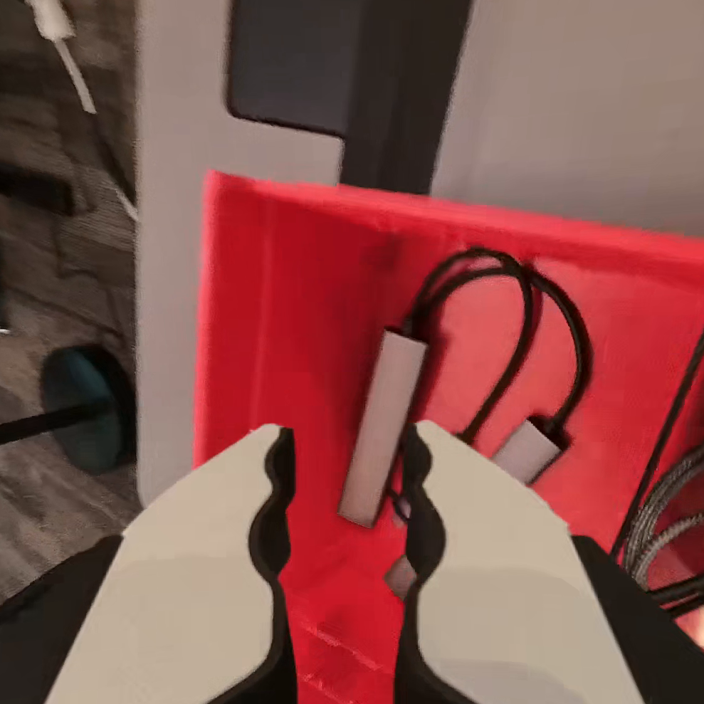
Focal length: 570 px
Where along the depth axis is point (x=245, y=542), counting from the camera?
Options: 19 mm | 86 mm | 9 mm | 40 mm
86 mm
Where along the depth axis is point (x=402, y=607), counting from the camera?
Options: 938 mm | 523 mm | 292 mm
292 mm
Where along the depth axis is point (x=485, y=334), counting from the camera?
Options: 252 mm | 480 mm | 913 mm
252 mm
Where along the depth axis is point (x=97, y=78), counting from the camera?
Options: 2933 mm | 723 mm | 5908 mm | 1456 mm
1456 mm
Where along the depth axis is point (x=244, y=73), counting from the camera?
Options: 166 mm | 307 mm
307 mm
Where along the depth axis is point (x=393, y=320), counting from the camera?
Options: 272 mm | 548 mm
272 mm
